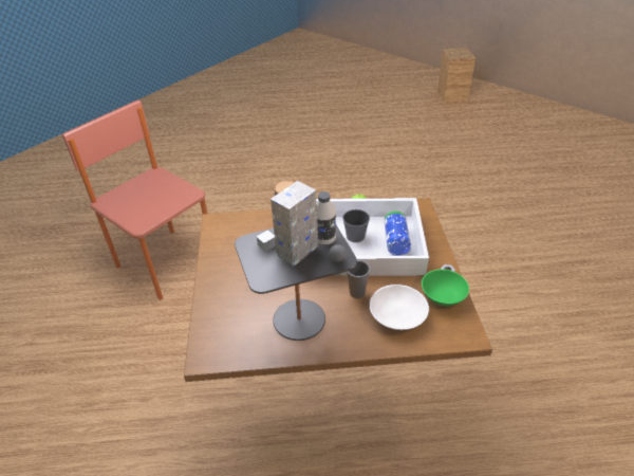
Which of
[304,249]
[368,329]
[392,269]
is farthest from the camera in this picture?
[392,269]

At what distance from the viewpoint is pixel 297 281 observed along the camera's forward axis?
127.9cm

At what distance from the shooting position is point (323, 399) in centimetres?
231.0

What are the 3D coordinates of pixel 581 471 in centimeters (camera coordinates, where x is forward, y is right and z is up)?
(205.3, 102.5, -90.3)

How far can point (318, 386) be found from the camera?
7.736 ft

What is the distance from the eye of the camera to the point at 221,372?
141.4 cm

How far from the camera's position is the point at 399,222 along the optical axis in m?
1.740

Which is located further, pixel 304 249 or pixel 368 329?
pixel 368 329

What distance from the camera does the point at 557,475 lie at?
2043 millimetres

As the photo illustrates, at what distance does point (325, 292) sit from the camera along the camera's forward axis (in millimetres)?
1622

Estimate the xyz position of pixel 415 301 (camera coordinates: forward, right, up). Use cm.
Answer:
(156.4, 29.2, -18.9)

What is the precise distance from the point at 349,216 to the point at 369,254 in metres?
0.151

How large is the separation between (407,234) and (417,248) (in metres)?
0.073

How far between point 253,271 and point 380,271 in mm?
502

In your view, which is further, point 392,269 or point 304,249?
point 392,269

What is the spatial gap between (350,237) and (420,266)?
0.261m

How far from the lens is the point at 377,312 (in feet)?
5.056

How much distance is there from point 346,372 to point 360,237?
889 mm

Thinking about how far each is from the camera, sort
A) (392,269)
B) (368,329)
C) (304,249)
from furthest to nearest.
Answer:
(392,269), (368,329), (304,249)

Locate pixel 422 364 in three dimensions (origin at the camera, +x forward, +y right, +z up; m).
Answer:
(2.434, 0.484, -0.582)

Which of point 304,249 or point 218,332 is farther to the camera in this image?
point 218,332

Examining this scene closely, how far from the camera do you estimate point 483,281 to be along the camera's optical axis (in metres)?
2.813

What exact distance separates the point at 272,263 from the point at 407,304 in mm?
473
